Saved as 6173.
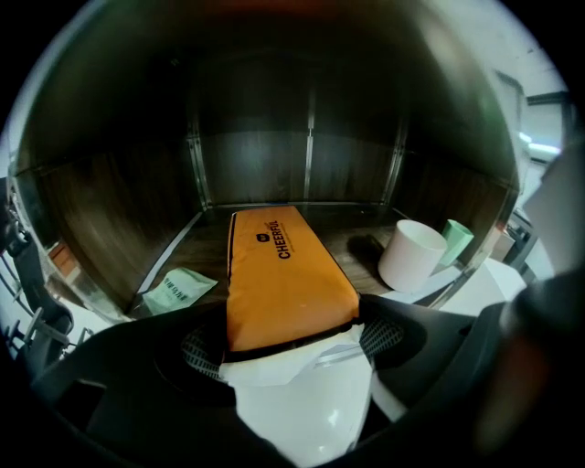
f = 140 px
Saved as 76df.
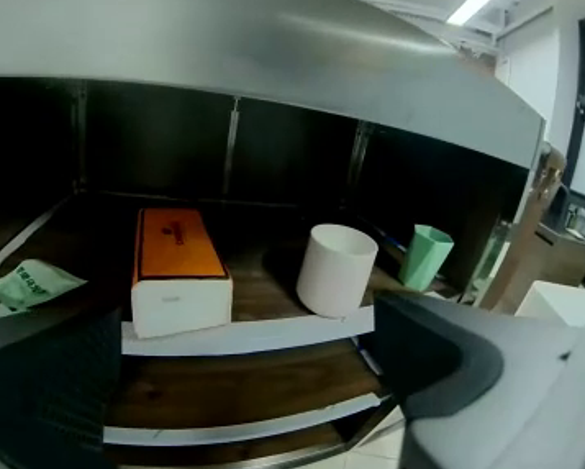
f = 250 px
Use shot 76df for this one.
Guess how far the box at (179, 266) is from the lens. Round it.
21 centimetres
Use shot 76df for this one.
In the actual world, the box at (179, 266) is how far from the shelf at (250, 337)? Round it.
11 centimetres
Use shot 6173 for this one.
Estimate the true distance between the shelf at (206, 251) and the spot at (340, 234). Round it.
27 centimetres
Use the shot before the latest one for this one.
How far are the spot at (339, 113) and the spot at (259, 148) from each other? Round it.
28 centimetres
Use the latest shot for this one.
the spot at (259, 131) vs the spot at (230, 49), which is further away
the spot at (259, 131)
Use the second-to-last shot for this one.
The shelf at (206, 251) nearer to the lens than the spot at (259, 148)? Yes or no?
yes
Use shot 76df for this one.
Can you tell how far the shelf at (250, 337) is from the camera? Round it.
27 centimetres
